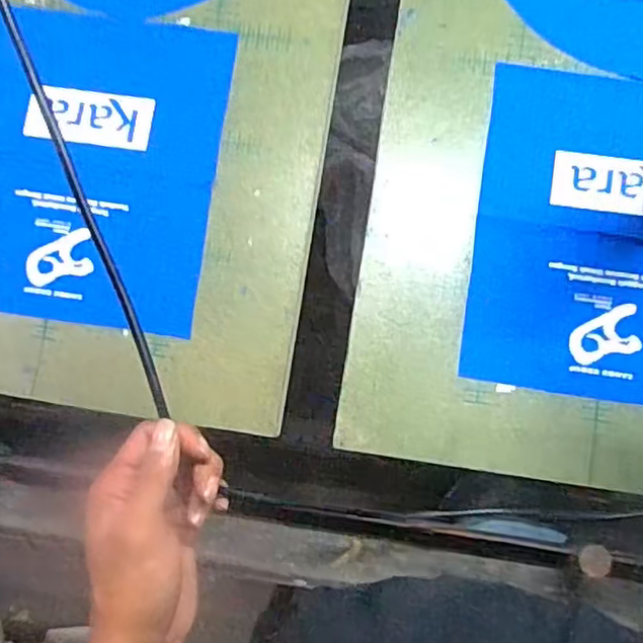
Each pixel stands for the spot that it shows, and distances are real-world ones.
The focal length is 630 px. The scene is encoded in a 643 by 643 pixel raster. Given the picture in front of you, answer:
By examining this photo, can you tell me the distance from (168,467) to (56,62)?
1.575 ft

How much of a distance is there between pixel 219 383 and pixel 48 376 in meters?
0.161

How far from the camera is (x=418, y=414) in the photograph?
1.815ft

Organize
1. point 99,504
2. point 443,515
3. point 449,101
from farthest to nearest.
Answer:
point 449,101
point 443,515
point 99,504

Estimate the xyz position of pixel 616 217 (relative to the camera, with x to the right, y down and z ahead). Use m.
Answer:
(0.270, -0.094, 0.567)

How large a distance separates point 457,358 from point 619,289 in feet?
0.520

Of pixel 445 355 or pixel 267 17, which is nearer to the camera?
pixel 445 355

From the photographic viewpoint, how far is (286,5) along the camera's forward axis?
628 millimetres

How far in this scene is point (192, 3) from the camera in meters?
0.648

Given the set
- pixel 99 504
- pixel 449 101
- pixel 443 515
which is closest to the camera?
pixel 99 504

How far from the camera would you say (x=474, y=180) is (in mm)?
585

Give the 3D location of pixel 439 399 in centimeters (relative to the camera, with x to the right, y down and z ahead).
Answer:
(10.6, 7.0, 55.3)

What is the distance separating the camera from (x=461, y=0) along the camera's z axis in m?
0.609

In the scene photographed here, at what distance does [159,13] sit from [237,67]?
10.2 centimetres

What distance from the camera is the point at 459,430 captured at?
549 mm

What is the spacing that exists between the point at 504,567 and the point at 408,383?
0.594ft

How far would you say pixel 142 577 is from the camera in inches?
12.93

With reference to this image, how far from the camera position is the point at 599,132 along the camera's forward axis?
583mm

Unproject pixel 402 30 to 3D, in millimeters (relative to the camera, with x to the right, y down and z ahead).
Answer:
(79, -274, 608)

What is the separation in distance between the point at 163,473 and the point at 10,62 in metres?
0.507

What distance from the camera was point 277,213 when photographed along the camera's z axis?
599 mm
